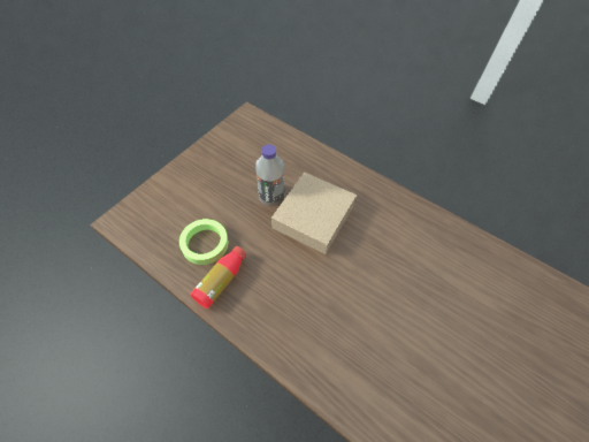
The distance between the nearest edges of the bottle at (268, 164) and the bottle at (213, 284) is 14 centimeters.
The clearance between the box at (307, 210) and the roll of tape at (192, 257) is 10 centimeters.
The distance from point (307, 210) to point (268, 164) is 14 centimeters.
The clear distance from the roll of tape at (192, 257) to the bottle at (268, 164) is 12 centimeters.
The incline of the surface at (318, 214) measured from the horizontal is 0 deg.
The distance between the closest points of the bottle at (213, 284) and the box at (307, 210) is 9 centimeters.
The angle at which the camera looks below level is 57 deg.
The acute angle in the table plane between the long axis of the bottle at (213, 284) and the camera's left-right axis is 57 deg.
